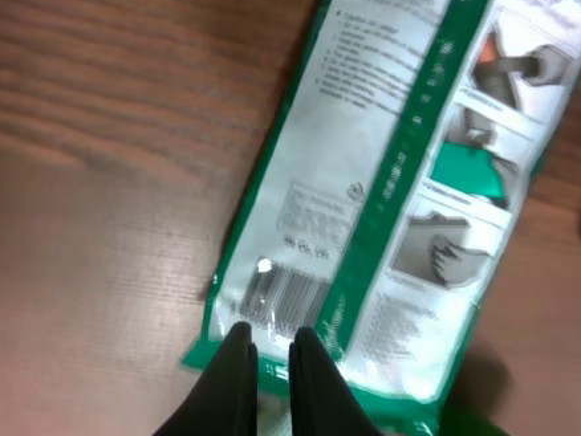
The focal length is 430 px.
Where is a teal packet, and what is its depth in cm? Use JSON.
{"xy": [450, 43], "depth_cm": 19.5}
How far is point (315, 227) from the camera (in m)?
0.199
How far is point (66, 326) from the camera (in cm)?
23.5
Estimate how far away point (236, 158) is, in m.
0.220
